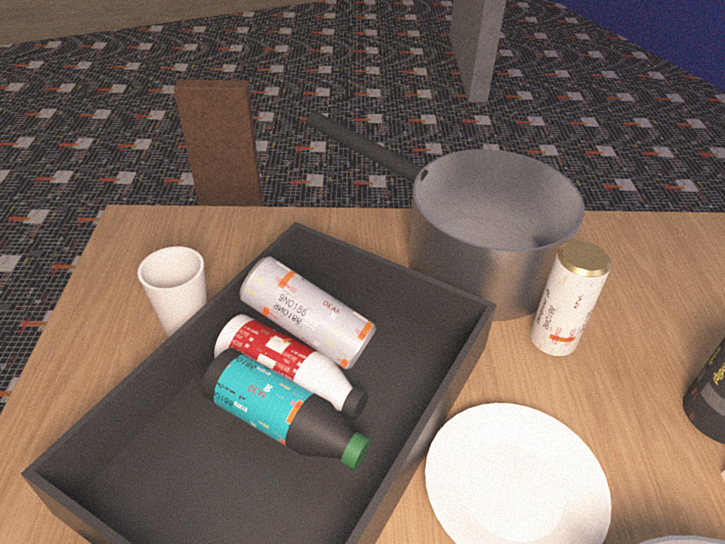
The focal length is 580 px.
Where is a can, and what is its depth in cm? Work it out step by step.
Location: (569, 297)
Edge pixels: (545, 288), (592, 308)
Size in pixels = √((592 - 545)² + (308 - 288)²) = 51 px
Actual size ≈ 5.1 cm
Depth = focal length · actual size / size in pixels = 580 · 5.1 / 51 = 58.0 cm
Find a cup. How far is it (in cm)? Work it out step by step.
Location: (171, 275)
Edge pixels: (161, 249), (193, 314)
Size in pixels = √((193 - 161)² + (314 - 249)²) = 72 px
Actual size ≈ 7.8 cm
Depth = focal length · actual size / size in pixels = 580 · 7.8 / 72 = 62.8 cm
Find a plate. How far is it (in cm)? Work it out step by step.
Location: (516, 480)
Edge pixels: (426, 473), (603, 473)
Size in pixels = 603 - 426 = 177 px
Actual size ≈ 16.3 cm
Depth = focal length · actual size / size in pixels = 580 · 16.3 / 177 = 53.4 cm
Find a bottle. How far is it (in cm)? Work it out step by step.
Location: (282, 409)
Edge pixels: (209, 365), (364, 457)
Size in pixels = √((364 - 209)² + (457 - 365)²) = 180 px
Actual size ≈ 16.4 cm
Depth = focal length · actual size / size in pixels = 580 · 16.4 / 180 = 52.8 cm
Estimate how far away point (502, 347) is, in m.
0.67
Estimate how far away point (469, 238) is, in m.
0.80
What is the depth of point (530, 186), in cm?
76.6
